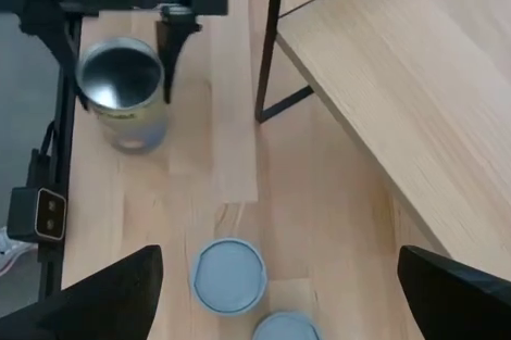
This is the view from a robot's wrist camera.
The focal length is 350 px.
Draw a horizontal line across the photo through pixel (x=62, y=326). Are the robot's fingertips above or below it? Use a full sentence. The robot's fingertips appear above pixel (x=62, y=326) in the photo.
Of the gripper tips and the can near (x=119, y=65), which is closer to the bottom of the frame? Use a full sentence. The gripper tips are closer to the bottom edge than the can near (x=119, y=65).
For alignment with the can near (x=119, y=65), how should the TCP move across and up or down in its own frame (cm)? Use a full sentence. Move the gripper 12 centimetres to the left and 6 centimetres up.
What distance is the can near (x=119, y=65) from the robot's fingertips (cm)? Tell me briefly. 25 centimetres in a straight line.
